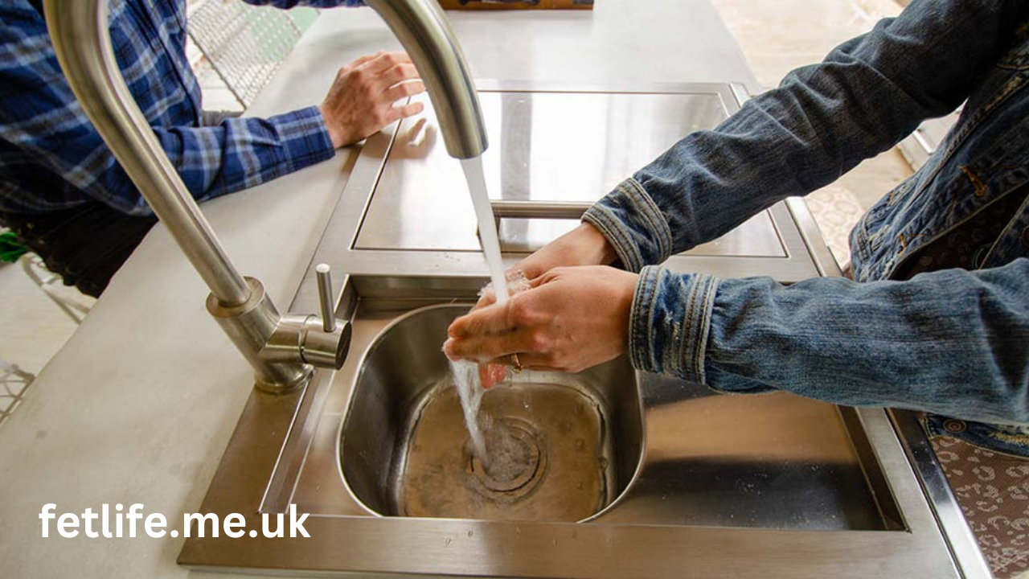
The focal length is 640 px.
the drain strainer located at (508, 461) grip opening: 95 millimetres
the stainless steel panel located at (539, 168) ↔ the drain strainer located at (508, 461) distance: 372 millimetres
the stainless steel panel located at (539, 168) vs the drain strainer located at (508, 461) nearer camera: the drain strainer
